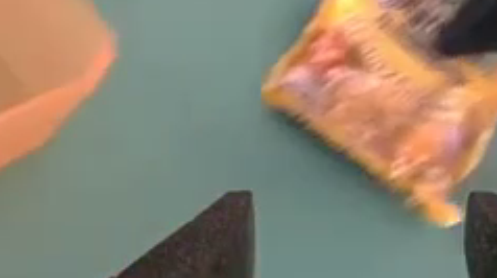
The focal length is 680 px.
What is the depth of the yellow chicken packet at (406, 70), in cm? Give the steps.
Actual size: about 12.5 cm
Edges: (320, 9), (492, 132)
Size in the image = sqrt((492 - 320)^2 + (132 - 9)^2) = 211 px
Distance = focal length * actual size / size in the image = 680 * 12.5 / 211 = 40.3 cm
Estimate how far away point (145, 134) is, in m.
0.343
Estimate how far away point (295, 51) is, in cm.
39.4
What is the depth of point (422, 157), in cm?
38.7
